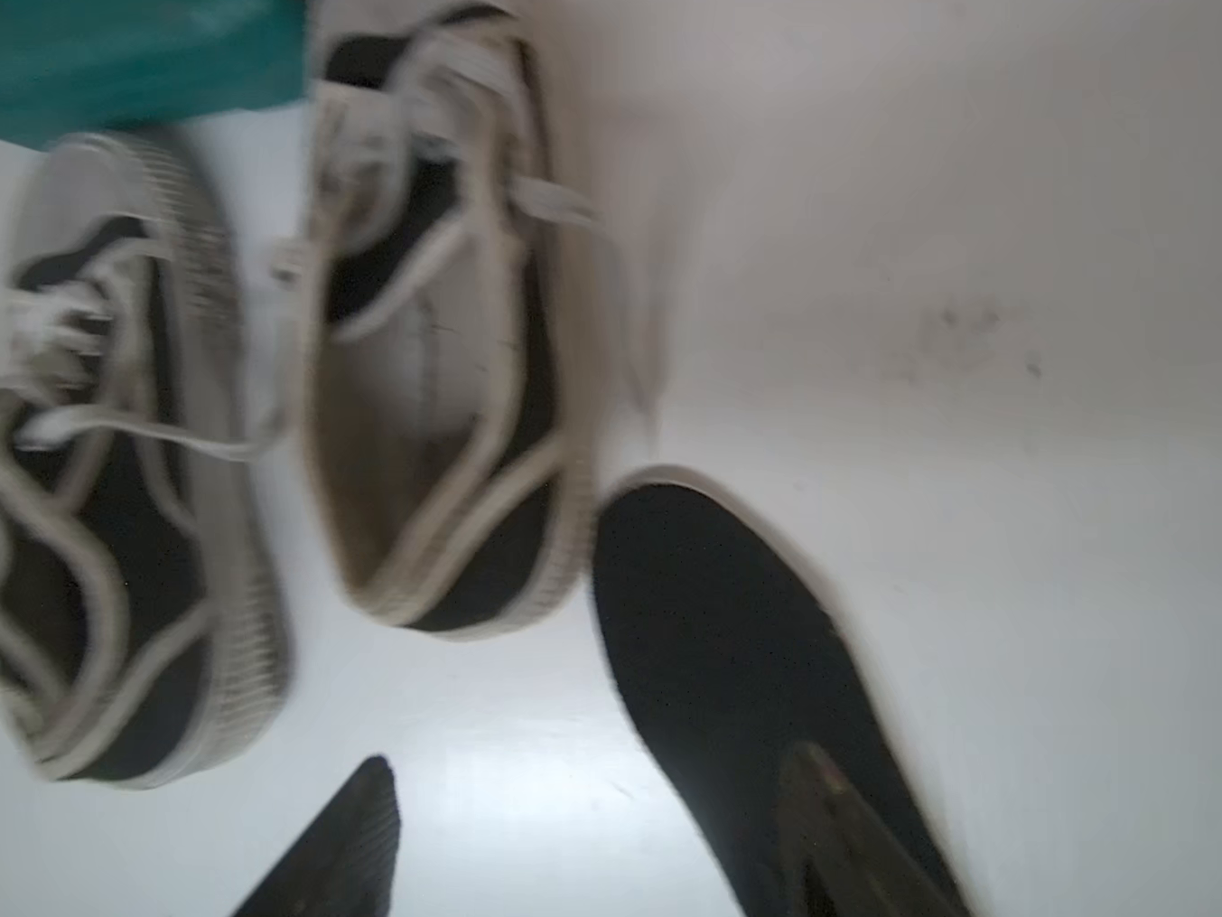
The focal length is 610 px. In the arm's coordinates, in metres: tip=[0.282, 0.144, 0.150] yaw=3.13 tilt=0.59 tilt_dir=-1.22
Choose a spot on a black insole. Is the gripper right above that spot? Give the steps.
Black insole: at (727, 629)
Going straight down, the gripper lands at: (657, 631)
Offset right in the image ≈ 0.025 m
Offset up in the image ≈ 0.001 m
Image right, in the arm's axes = (cos(yaw), sin(yaw)) = (cos(3.13), sin(3.13)) = (-1.000, 0.012)
Image up, in the arm's axes = (-sin(yaw), cos(yaw)) = (-0.012, -1.000)
Move = offset right × image right + offset up × image up = 0.025 × (-1.000, 0.012) + 0.001 × (-0.012, -1.000) = (-0.025, -0.001) m
Target = tip + move = (0.282, 0.144) + (-0.025, -0.001) = (0.257, 0.143) m
Distance to move = √((-0.025)² + (-0.001)²) = 0.025 m
Lined up (within 0.02 m)? 0.025 ≥ 0.02, so no
